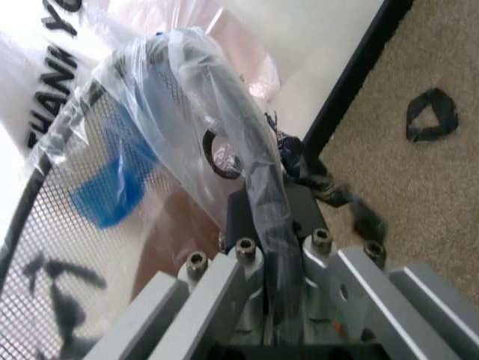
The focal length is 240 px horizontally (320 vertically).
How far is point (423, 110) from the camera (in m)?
0.365
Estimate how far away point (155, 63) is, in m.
0.132
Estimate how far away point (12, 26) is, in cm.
27.6
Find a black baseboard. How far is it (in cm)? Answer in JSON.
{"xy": [383, 26], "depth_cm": 40.8}
